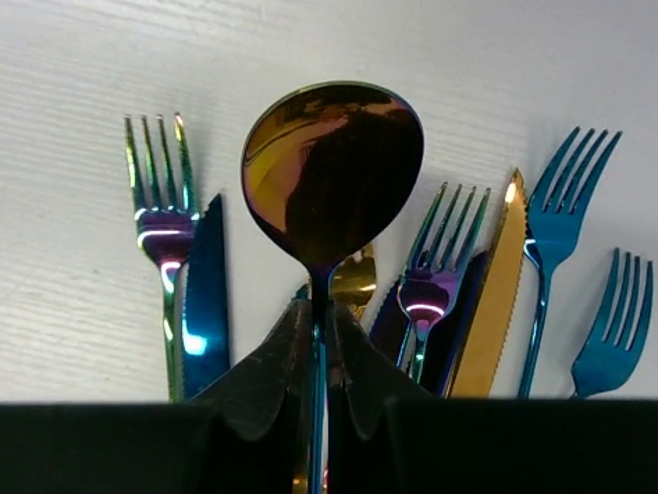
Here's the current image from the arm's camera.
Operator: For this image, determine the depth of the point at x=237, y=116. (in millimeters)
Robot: 196
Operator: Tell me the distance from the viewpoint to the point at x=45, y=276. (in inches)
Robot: 8.2
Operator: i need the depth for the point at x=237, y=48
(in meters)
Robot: 0.190
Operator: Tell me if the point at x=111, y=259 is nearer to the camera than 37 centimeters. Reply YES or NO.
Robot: YES.
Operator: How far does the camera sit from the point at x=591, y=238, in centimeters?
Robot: 21.9
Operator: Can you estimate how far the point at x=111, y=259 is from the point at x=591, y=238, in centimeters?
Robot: 18.8
